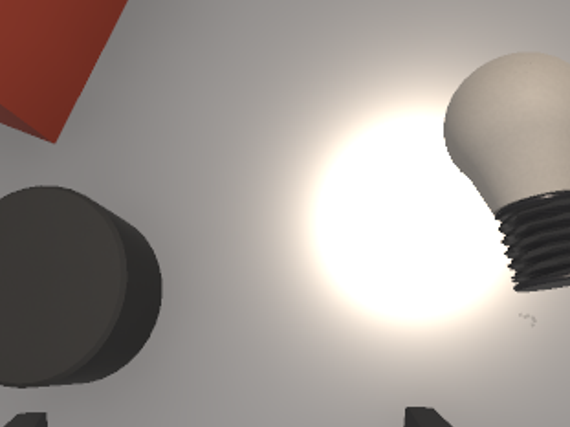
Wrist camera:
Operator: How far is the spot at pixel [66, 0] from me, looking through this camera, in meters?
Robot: Maybe 0.13 m.
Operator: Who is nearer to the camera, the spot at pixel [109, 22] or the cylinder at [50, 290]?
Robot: The cylinder at [50, 290] sits closer.
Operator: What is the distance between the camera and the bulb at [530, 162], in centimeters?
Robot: Maybe 10 cm.
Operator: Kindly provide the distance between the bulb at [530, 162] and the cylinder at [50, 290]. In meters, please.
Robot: approx 0.10 m
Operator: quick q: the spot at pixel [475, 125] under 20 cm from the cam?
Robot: yes
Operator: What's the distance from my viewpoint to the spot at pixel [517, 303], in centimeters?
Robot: The camera is 12 cm from the spot at pixel [517, 303].
